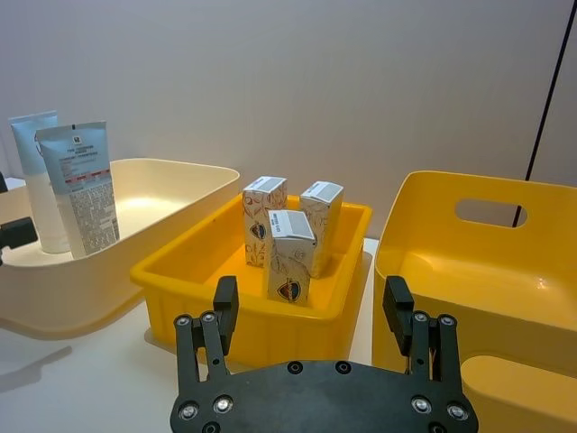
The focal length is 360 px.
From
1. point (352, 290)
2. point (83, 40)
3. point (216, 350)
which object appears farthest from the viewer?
point (83, 40)

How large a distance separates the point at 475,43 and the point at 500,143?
0.400ft

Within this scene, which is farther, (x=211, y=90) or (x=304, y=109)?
(x=211, y=90)

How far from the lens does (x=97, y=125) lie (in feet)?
1.225

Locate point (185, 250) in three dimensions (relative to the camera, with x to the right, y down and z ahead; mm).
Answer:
(-106, 34, 358)

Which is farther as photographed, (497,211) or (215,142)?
(215,142)

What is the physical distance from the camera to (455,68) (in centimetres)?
42.0

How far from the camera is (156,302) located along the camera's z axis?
11.57 inches

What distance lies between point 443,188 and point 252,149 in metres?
0.284

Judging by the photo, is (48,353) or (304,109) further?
(304,109)

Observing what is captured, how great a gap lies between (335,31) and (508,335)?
0.410 meters

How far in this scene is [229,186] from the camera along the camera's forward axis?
51.2 cm

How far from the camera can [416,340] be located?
0.140m

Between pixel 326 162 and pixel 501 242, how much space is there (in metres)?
0.251

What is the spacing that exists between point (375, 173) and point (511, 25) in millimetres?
226

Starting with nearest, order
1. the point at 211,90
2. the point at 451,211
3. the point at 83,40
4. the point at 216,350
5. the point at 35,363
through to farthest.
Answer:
the point at 216,350 → the point at 35,363 → the point at 451,211 → the point at 211,90 → the point at 83,40

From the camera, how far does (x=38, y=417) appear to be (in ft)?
0.824

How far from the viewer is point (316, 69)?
479 mm

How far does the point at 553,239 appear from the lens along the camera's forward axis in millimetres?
408

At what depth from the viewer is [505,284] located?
0.420 metres

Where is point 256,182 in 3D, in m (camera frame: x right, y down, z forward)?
(-0.041, -0.041, 0.429)

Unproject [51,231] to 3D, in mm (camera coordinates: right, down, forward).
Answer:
(-307, 19, 452)

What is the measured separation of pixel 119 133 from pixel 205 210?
31.5cm
